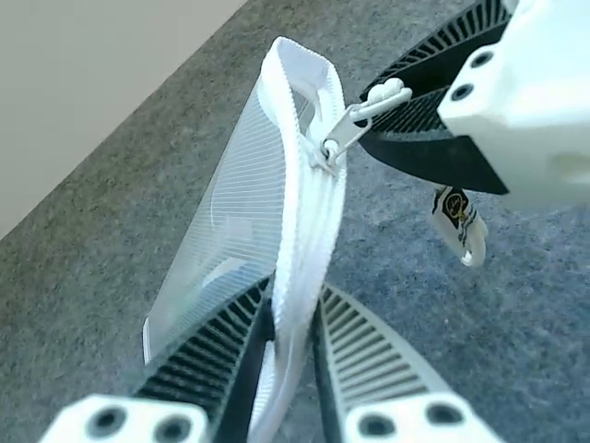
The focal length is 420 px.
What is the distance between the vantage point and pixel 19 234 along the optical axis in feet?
1.583

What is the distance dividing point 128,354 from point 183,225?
0.118 m

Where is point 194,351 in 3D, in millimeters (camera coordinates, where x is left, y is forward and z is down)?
(24, 98, 28)

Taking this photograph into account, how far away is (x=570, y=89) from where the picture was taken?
8.0 cm

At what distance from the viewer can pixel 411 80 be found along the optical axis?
149 mm

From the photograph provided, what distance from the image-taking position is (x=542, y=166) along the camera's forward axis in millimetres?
91

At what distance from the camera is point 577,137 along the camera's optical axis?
8.0 cm

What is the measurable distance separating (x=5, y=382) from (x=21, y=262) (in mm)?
137

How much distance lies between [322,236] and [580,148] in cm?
7.2

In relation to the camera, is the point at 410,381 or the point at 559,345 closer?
the point at 410,381

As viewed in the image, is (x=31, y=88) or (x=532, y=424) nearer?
(x=532, y=424)

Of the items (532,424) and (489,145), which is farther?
(532,424)

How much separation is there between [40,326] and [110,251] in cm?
9.4

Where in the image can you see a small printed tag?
(459, 222)

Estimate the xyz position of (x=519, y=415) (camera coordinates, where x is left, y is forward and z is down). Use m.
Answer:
(-0.110, 0.202, 0.088)

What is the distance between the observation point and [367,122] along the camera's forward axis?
14.4 cm

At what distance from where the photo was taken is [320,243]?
5.21 inches

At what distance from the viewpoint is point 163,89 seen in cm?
50.6
